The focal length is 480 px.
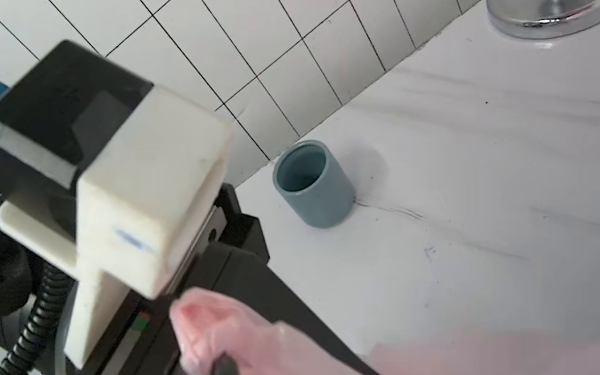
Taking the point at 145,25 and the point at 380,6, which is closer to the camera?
the point at 145,25

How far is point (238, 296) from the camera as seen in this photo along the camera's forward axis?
15.5cm

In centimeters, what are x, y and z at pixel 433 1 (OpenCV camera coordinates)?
(19.1, -25.9, 72.7)

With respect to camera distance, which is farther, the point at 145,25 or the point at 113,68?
the point at 145,25

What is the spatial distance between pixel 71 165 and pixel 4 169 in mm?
20

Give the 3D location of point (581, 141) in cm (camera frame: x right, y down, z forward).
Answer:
(26.6, -4.7, 52.6)

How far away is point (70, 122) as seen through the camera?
0.285 ft

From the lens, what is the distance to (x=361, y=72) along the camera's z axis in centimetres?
74.6

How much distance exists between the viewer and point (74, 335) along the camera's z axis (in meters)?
0.127

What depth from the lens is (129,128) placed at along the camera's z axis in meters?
0.090

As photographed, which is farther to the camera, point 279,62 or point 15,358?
point 279,62

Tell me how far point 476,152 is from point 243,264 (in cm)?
46.2

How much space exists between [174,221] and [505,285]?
453mm

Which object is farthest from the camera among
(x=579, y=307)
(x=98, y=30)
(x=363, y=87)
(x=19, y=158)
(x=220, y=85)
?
(x=363, y=87)

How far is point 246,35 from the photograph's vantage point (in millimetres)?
629

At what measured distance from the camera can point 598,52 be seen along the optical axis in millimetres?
572

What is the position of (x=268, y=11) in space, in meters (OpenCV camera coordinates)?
(-0.045, -0.222, 0.621)

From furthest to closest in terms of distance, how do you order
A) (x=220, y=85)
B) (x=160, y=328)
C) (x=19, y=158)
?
(x=220, y=85)
(x=160, y=328)
(x=19, y=158)

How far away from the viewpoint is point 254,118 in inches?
27.92

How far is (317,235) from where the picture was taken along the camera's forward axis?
604 mm

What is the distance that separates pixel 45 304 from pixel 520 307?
1.384 ft

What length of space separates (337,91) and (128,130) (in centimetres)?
67.4

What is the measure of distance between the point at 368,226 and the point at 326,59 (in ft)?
0.826
